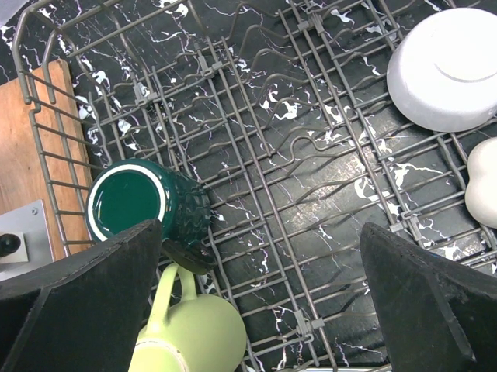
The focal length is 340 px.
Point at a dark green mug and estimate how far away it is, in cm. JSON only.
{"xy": [141, 191], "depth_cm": 27.5}
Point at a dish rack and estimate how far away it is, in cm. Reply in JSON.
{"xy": [242, 102], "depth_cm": 36.9}
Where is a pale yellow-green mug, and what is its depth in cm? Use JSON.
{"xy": [192, 337], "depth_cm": 25.1}
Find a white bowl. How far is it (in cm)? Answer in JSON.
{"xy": [455, 67], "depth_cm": 26.8}
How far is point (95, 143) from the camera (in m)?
0.401
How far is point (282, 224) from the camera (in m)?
0.338
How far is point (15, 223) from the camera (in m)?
0.390
